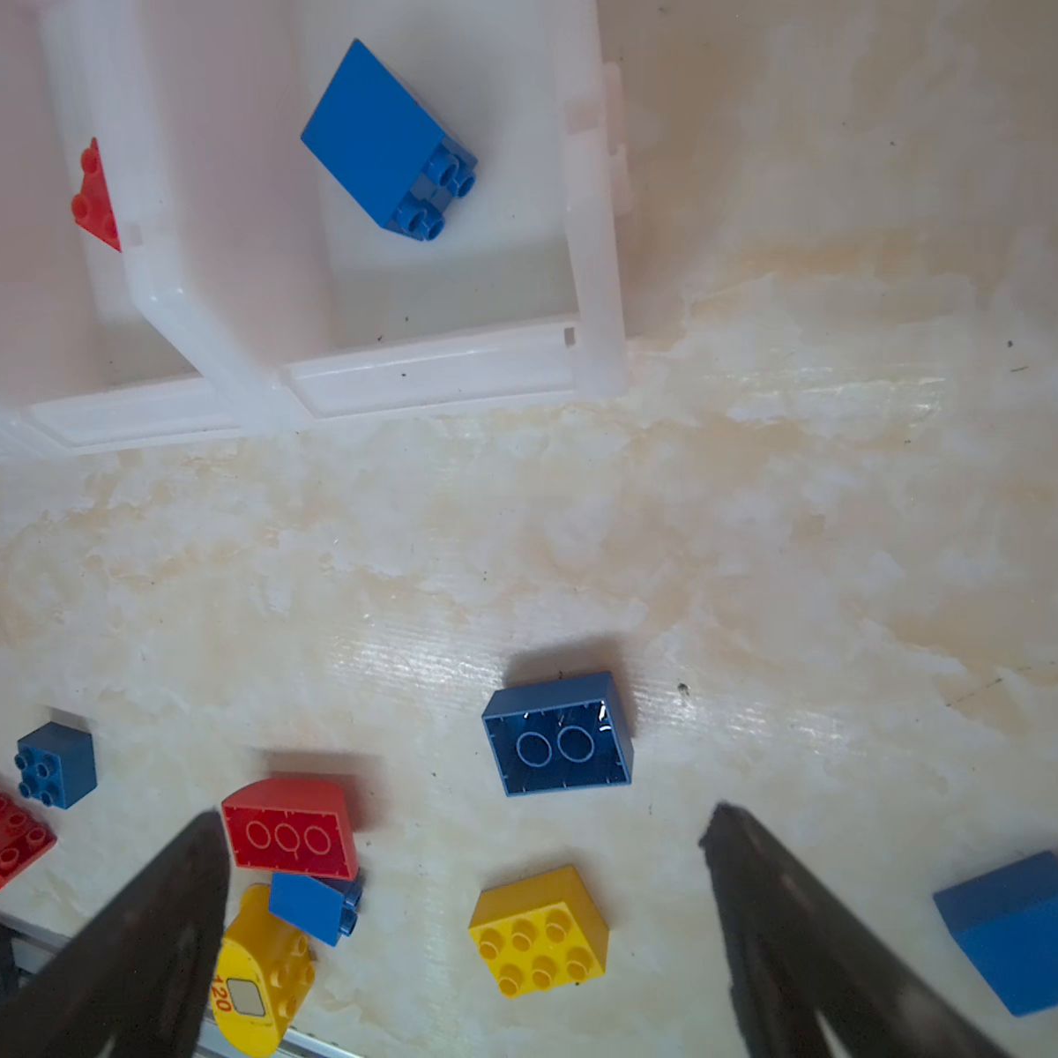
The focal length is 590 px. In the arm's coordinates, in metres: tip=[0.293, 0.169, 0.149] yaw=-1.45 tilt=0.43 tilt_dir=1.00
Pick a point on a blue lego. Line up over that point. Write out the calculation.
Blue lego: pixel (403, 167)
Going straight down, the gripper lands at: (582, 579)
Offset right in the image ≈ -0.052 m
Offset up in the image ≈ 0.127 m
Image right, in the arm's axes = (cos(yaw), sin(yaw)) = (cos(-1.45), sin(-1.45)) = (0.121, -0.993)
Image up, in the arm's axes = (-sin(yaw), cos(yaw)) = (0.993, 0.121)
Move = offset right × image right + offset up × image up = -0.052 × (0.121, -0.993) + 0.127 × (0.993, 0.121) = (0.120, 0.067) m
New position = tip + move = (0.293, 0.169) + (0.120, 0.067) = (0.413, 0.236) m
Distance to move = √(0.120² + 0.067²) = 0.137 m
Lined up before the move (within 0.02 m)? 0.137 ≥ 0.02, so no
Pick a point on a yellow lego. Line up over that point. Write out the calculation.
Yellow lego: pixel (539, 931)
Going straight down, the gripper lands at: (582, 579)
Offset right in the image ≈ -0.009 m
Offset up in the image ≈ -0.135 m
Image right, in the arm's axes = (cos(yaw), sin(yaw)) = (cos(-1.45), sin(-1.45)) = (0.121, -0.993)
Image up, in the arm's axes = (-sin(yaw), cos(yaw)) = (0.993, 0.121)
Move = offset right × image right + offset up × image up = -0.009 × (0.121, -0.993) + (-0.135) × (0.993, 0.121) = (-0.135, -0.007) m
New position = tip + move = (0.293, 0.169) + (-0.135, -0.007) = (0.158, 0.162) m
Distance to move = √((-0.135)² + (-0.007)²) = 0.135 m
Lined up before the move (within 0.02 m)? 0.135 ≥ 0.02, so no
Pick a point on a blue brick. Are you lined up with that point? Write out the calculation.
Blue brick: pixel (556, 729)
Going straight down, the gripper lands at: (582, 579)
Offset right in the image ≈ -0.005 m
Offset up in the image ≈ -0.049 m
Image right, in the arm's axes = (cos(yaw), sin(yaw)) = (cos(-1.45), sin(-1.45)) = (0.121, -0.993)
Image up, in the arm's axes = (-sin(yaw), cos(yaw)) = (0.993, 0.121)
Move = offset right × image right + offset up × image up = -0.005 × (0.121, -0.993) + (-0.049) × (0.993, 0.121) = (-0.049, -0.001) m
New position = tip + move = (0.293, 0.169) + (-0.049, -0.001) = (0.244, 0.168) m
Distance to move = √((-0.049)² + (-0.001)²) = 0.049 m
Lined up (within 0.02 m)? 0.049 ≥ 0.02, so no
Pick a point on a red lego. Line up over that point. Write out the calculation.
Red lego: pixel (286, 817)
Going straight down, the gripper lands at: (582, 579)
Offset right in the image ≈ -0.124 m
Offset up in the image ≈ -0.112 m
Image right, in the arm's axes = (cos(yaw), sin(yaw)) = (cos(-1.45), sin(-1.45)) = (0.121, -0.993)
Image up, in the arm's axes = (-sin(yaw), cos(yaw)) = (0.993, 0.121)
Move = offset right × image right + offset up × image up = -0.124 × (0.121, -0.993) + (-0.112) × (0.993, 0.121) = (-0.126, 0.110) m
New position = tip + move = (0.293, 0.169) + (-0.126, 0.110) = (0.167, 0.279) m
Distance to move = √((-0.126)² + 0.110²) = 0.167 m
Lined up before the move (within 0.02 m)? 0.167 ≥ 0.02, so no
